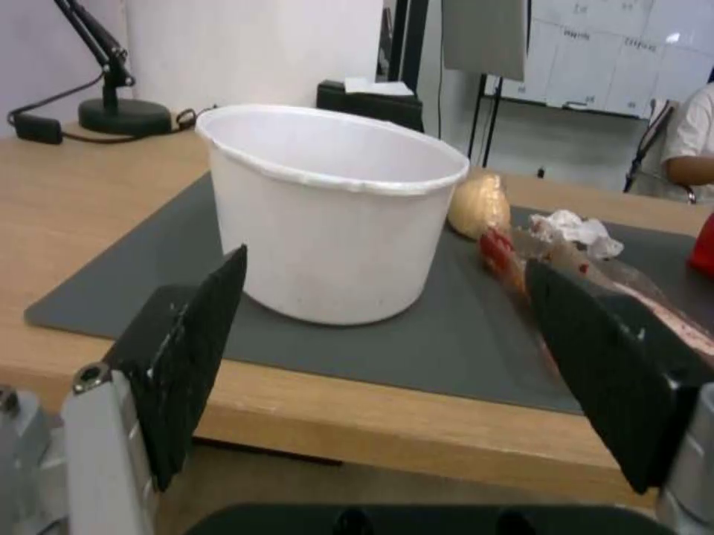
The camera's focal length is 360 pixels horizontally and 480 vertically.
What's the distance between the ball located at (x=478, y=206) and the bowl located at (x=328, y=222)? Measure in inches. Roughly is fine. 10 in or so.
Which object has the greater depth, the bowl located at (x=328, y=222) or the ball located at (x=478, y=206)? The ball, it's more distant.
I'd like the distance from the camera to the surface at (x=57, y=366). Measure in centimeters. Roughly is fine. Looks like 21 cm.
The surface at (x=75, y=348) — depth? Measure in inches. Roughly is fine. Somewhere near 9 in.
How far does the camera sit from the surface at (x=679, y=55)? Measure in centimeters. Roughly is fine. 254 cm, roughly.
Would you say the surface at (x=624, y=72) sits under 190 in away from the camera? Yep.
